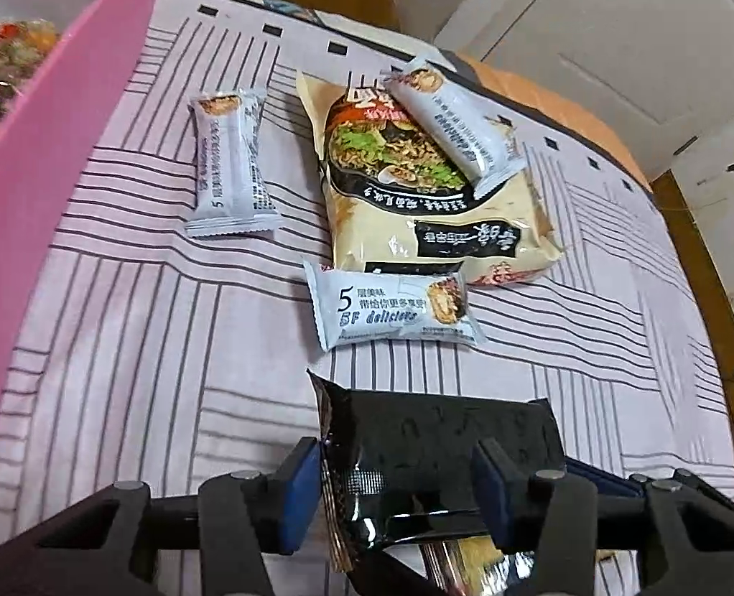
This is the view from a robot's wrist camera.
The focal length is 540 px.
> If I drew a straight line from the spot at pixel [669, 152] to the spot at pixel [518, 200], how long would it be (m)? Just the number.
1.660
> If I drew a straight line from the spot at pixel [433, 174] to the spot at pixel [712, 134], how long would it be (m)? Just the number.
1.722
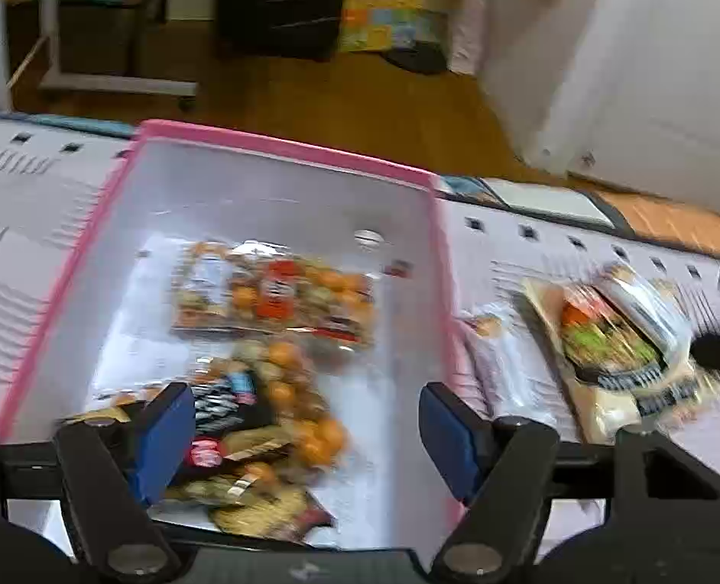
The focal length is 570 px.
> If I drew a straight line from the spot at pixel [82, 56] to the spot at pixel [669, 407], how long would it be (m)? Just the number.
1.431
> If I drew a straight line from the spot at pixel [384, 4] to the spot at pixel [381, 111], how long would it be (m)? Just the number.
0.404
